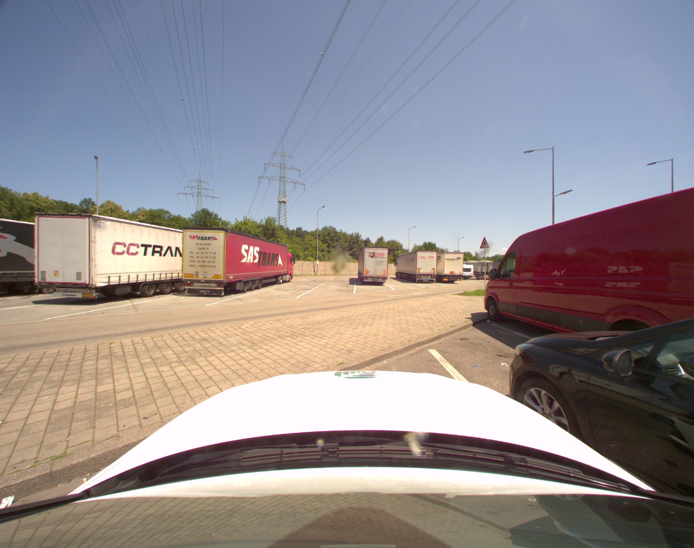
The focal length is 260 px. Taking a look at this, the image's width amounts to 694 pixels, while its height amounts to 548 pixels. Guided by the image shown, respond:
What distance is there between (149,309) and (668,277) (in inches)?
589

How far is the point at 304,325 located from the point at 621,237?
20.7ft

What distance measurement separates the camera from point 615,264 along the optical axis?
13.0 feet

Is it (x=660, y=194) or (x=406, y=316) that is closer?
(x=660, y=194)

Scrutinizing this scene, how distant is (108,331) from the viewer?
669 cm

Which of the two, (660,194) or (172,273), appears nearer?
(660,194)

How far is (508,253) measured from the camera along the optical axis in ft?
23.9

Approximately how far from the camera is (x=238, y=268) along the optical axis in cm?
1672

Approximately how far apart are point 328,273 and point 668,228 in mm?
48260

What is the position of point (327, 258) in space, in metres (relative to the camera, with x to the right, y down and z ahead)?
(-5.25, -2.86, 55.16)

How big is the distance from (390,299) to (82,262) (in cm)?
1430

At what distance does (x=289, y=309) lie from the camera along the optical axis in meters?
10.4

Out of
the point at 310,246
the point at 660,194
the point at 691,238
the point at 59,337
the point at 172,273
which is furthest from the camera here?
the point at 310,246

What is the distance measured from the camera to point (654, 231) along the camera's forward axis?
3.47 meters

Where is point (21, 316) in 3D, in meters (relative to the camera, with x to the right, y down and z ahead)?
(-11.79, 1.57, 9.27)

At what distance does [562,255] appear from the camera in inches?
201

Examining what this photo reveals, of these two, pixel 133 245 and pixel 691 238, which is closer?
pixel 691 238

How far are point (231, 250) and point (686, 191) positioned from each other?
55.4 ft

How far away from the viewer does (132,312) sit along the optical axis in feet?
34.0

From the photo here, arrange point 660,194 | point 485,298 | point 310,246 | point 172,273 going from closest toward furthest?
point 660,194 < point 485,298 < point 172,273 < point 310,246

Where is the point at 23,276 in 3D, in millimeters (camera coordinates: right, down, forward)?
(-17702, 211, 14008)

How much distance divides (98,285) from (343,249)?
47.3 m

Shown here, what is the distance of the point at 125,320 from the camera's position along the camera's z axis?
837cm
